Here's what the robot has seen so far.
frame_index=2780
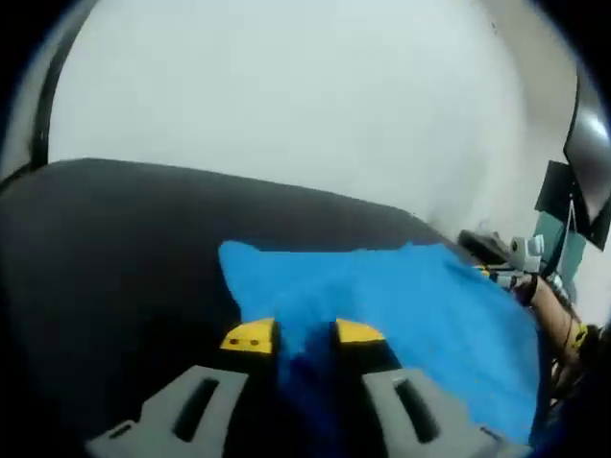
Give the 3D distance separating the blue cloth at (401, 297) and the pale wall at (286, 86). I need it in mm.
454

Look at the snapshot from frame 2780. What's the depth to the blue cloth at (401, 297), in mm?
175

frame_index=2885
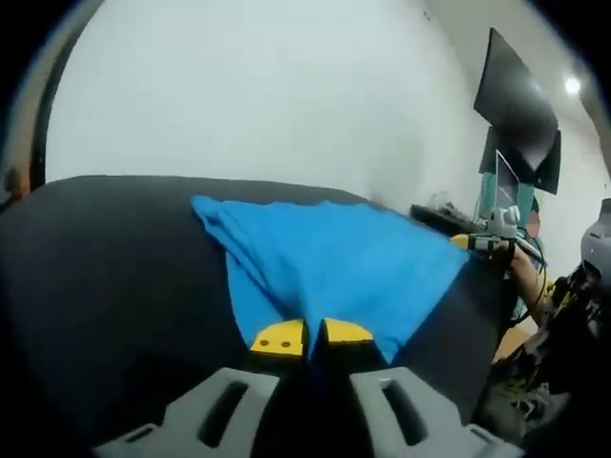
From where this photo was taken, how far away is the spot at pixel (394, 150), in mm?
960

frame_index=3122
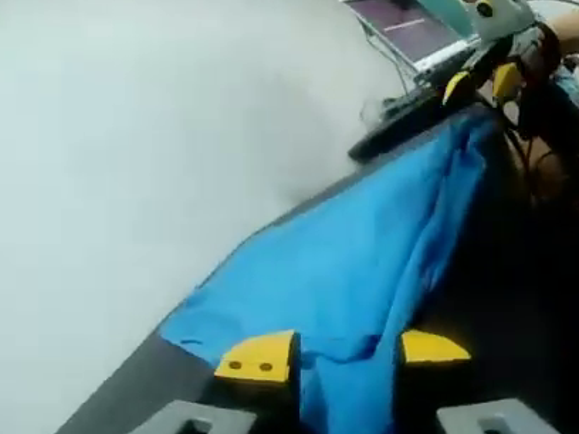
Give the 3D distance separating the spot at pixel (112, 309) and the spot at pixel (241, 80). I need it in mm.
926

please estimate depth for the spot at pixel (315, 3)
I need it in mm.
1851

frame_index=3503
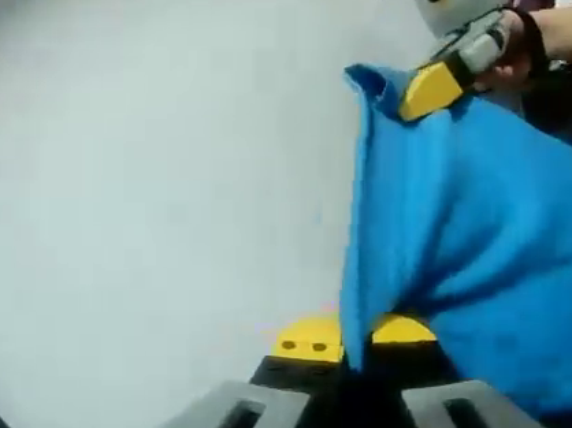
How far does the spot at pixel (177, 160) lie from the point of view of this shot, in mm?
647

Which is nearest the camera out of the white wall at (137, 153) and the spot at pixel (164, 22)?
white wall at (137, 153)

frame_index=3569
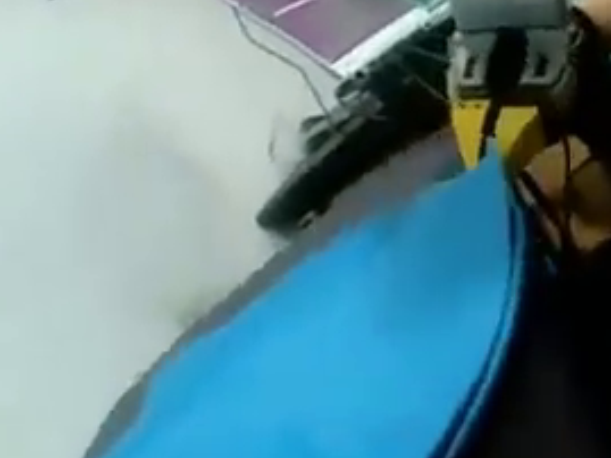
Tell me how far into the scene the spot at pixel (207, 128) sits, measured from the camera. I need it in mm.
1478

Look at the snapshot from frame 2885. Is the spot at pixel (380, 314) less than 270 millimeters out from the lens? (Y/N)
Y

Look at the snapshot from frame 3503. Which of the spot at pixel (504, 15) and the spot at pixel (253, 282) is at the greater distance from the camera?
spot at pixel (253, 282)

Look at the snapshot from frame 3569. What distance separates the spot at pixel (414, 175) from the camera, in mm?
435

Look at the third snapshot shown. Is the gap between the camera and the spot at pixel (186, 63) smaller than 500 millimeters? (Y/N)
N

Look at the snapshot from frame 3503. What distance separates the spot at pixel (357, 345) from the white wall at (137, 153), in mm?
674

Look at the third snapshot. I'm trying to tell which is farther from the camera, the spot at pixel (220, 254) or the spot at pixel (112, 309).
spot at pixel (220, 254)

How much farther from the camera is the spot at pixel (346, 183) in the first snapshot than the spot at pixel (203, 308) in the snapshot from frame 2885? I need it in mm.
451

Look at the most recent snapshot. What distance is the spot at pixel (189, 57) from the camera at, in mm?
1655

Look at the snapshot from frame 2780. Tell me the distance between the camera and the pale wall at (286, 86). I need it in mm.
371

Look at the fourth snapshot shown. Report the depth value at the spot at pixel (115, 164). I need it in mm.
589

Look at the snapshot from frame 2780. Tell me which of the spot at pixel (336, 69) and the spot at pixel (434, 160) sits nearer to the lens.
spot at pixel (336, 69)

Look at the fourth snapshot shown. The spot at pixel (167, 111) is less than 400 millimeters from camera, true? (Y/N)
N

